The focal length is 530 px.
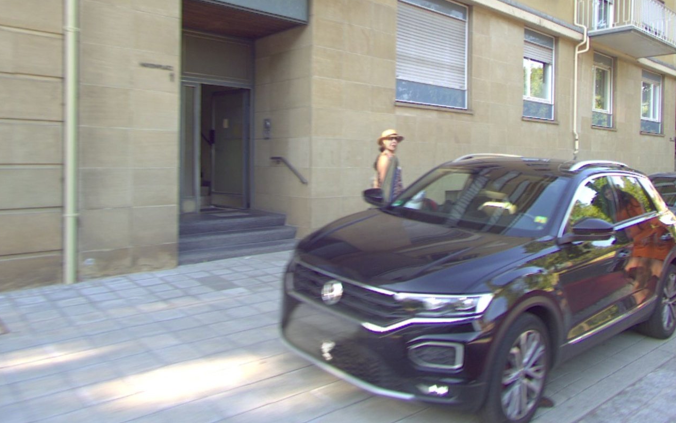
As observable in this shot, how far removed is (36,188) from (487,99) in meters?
8.85

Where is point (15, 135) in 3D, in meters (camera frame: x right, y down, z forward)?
(-3.33, -0.76, 5.35)

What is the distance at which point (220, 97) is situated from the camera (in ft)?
31.7

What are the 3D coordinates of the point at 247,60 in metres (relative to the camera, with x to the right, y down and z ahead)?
(-1.57, -2.50, 8.95)

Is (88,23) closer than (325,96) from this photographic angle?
Yes

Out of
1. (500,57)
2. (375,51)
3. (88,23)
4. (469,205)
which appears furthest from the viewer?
(500,57)

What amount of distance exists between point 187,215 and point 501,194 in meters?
4.83

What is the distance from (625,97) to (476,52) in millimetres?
8262

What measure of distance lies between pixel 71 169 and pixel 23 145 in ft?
1.72

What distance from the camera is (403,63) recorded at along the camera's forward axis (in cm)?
952

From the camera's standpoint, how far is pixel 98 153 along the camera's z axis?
5.92 meters

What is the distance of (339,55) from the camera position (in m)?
8.29

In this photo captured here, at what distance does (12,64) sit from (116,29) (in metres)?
1.18

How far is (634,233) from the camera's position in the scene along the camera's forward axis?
14.2 feet

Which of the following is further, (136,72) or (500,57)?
(500,57)

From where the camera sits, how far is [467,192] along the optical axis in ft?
16.8

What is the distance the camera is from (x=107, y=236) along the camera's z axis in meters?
6.08

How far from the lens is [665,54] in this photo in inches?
744

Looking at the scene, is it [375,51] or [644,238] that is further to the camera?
[375,51]

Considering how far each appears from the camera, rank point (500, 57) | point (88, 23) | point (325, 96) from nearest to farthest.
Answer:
1. point (88, 23)
2. point (325, 96)
3. point (500, 57)

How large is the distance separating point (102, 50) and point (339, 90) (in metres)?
3.68

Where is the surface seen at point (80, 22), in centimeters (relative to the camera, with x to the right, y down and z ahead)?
(-287, -202, 568)

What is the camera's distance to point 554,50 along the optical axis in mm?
13445
